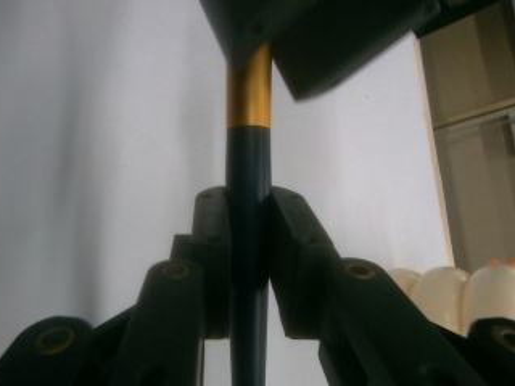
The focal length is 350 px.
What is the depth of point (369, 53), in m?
0.093
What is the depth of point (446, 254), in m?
0.443
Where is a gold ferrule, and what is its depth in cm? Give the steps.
Position in the image: (248, 79)
Opposite edges: (227, 86), (269, 87)
Size in pixels = √((269 - 227)² + (87 - 86)²) = 42 px
Physical size ≈ 1.1 cm
Depth = focal length · physical size / size in pixels = 350 · 1.1 / 42 = 9.2 cm
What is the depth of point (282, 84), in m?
0.264
